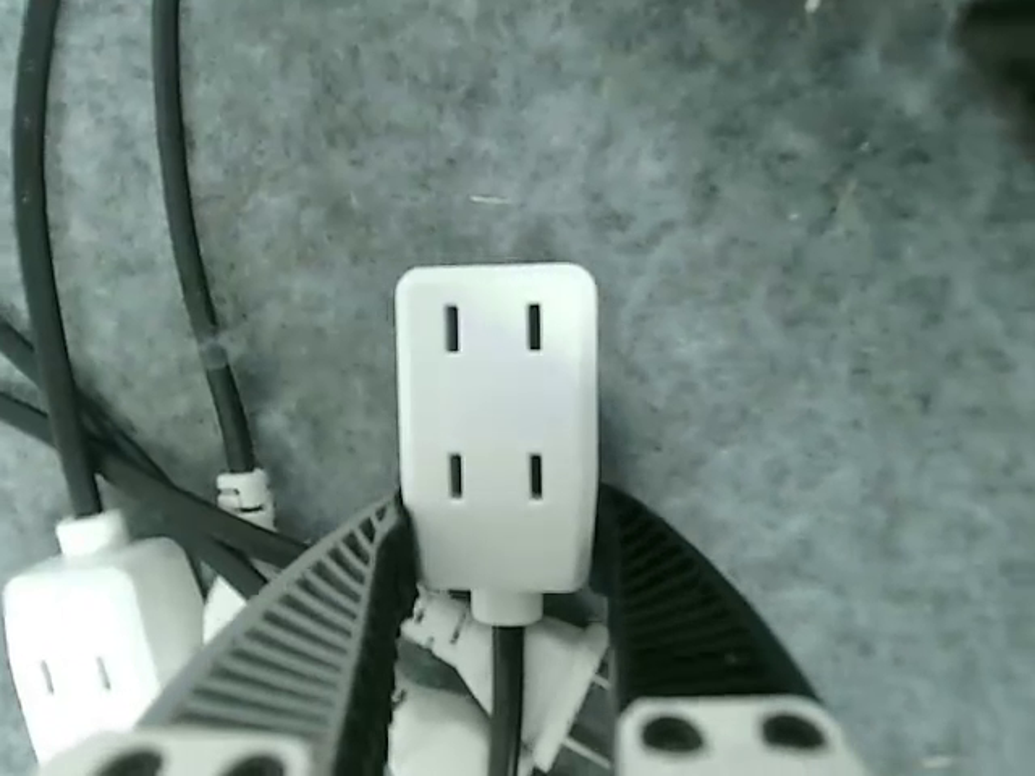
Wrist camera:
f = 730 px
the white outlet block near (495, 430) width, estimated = 1 inch
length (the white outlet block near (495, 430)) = 2 inches
